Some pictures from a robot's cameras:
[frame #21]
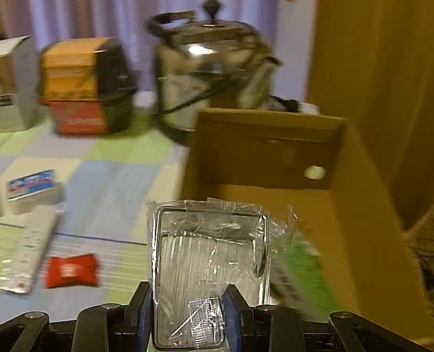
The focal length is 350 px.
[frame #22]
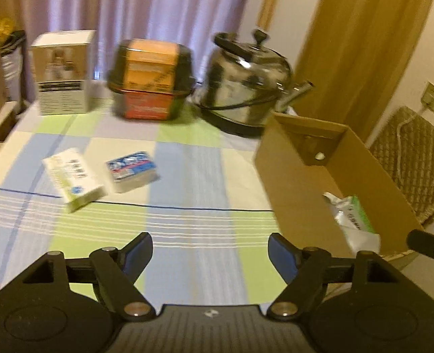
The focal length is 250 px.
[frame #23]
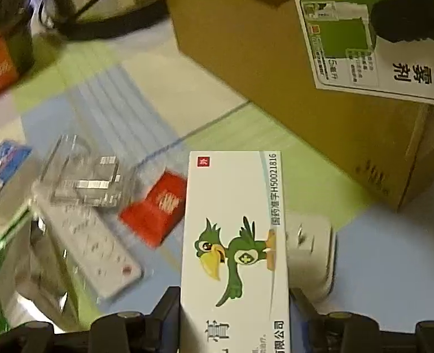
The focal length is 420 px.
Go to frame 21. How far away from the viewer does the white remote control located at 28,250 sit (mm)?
402 millimetres

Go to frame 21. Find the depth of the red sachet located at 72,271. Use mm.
380 millimetres

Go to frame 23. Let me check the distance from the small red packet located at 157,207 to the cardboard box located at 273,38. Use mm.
169 millimetres

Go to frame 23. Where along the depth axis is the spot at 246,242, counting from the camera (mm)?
143 millimetres

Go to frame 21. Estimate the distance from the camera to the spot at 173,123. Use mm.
610 millimetres

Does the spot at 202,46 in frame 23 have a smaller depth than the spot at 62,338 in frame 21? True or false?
false

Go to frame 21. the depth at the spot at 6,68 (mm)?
575 millimetres

